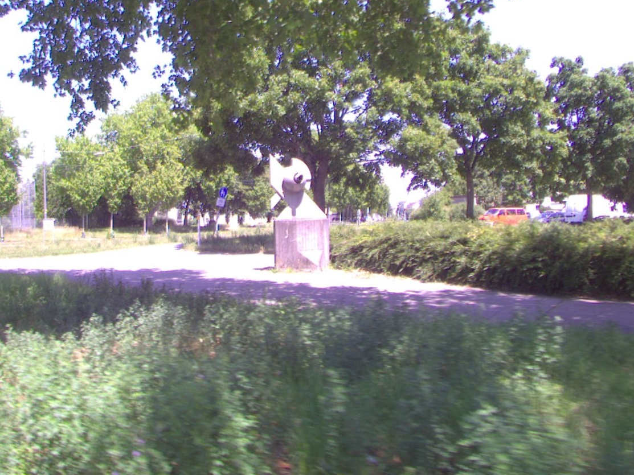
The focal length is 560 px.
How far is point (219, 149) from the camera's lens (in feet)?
75.1

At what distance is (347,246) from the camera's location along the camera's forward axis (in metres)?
16.4

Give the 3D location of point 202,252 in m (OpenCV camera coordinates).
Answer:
(-5.15, 0.65, 24.57)

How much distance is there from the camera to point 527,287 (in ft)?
37.0

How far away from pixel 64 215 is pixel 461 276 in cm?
6544

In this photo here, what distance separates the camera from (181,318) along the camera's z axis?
627 centimetres

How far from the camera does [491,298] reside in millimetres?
10593

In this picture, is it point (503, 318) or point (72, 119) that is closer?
point (503, 318)

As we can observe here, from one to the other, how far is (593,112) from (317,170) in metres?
20.0

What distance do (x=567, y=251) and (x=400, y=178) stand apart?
64.5ft

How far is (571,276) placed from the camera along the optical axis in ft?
34.8

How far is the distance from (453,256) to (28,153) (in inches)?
1965

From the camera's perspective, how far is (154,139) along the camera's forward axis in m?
59.2

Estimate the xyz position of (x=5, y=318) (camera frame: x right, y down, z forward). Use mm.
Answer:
(-4382, 1102, 7393)

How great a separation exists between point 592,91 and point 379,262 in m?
22.8

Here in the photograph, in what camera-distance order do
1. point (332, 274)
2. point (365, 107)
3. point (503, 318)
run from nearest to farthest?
1. point (503, 318)
2. point (332, 274)
3. point (365, 107)

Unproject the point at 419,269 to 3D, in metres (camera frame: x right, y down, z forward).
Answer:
(2.34, 0.72, 13.56)

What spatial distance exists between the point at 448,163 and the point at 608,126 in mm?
16887

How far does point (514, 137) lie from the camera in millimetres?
27215

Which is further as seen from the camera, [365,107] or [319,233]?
[365,107]

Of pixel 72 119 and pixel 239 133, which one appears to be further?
pixel 239 133

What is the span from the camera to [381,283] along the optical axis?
13.2 m

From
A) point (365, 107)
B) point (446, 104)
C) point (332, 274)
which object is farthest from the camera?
point (446, 104)
